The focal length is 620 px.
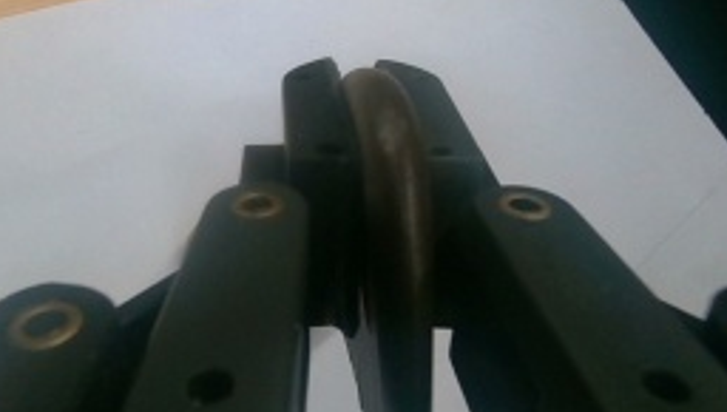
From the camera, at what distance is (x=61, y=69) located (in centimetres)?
29.0

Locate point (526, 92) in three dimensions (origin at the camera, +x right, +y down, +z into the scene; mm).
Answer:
(118, -83, 455)

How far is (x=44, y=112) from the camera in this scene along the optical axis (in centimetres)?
27.9

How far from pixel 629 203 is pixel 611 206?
0.019 meters

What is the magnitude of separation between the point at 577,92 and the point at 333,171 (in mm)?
436

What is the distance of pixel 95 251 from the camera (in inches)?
10.58

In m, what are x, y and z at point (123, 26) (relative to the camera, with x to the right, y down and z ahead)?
(-0.128, -0.096, 0.315)

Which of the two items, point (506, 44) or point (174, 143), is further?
point (506, 44)

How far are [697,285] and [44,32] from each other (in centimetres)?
45.8

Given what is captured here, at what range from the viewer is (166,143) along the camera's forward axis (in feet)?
0.998

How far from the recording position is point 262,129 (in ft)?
1.096

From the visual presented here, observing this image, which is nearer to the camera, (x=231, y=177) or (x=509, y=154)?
(x=231, y=177)

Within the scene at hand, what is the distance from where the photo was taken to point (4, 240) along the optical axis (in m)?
0.252

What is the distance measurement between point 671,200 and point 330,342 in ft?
1.043

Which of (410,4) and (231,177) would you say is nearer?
(231,177)

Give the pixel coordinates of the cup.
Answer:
(390, 217)

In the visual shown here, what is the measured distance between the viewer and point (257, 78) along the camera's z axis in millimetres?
346

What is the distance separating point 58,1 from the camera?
0.324 metres
